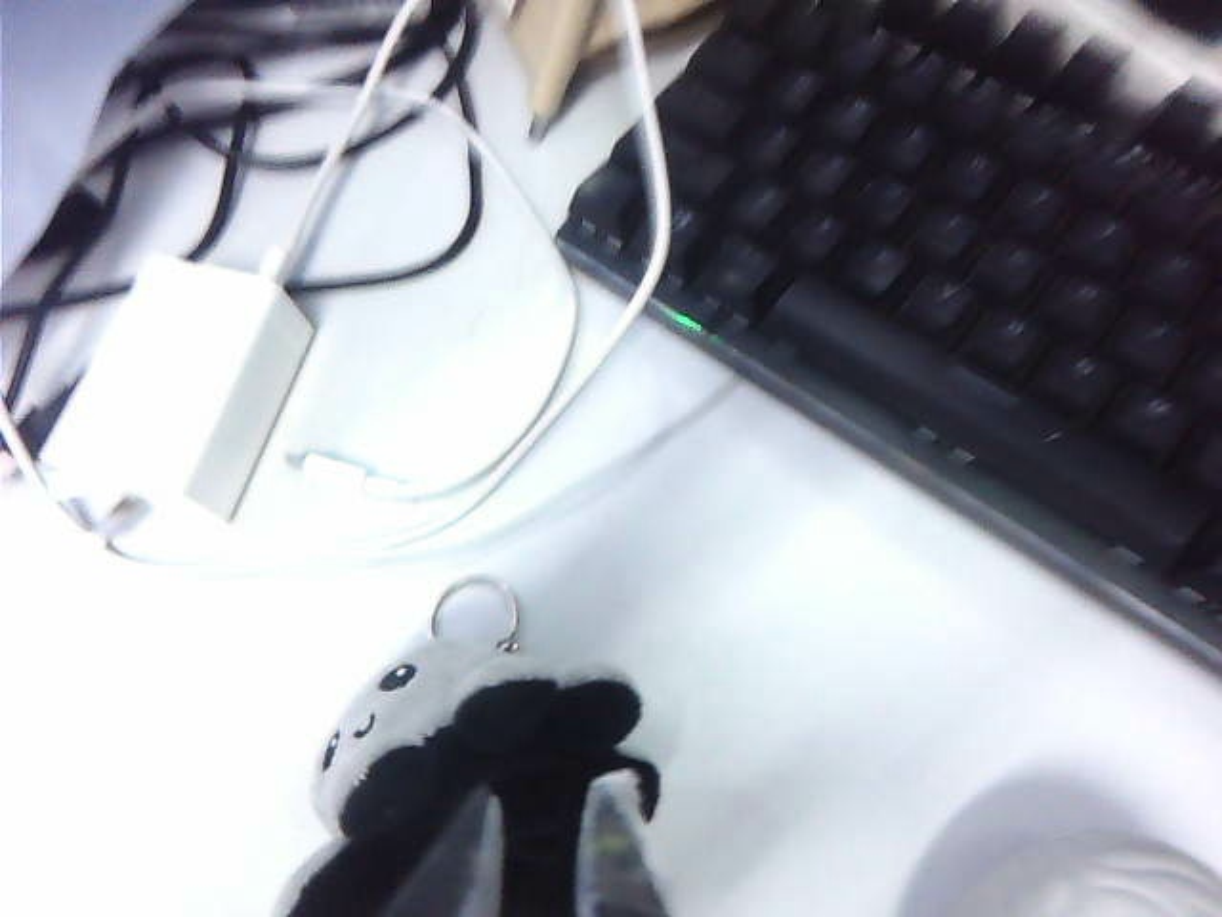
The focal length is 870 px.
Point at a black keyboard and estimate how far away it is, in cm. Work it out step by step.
Position in the image: (944, 243)
Edge pixels: (891, 457), (1117, 86)
Size in pixels = sqrt((1117 - 891)^2 + (457 - 86)^2) = 434 px
Physical size: about 12.4 cm
Depth = focal length * physical size / size in pixels = 870 * 12.4 / 434 = 24.9 cm
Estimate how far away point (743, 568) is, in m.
0.243
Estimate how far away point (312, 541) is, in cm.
25.4
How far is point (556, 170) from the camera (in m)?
0.301
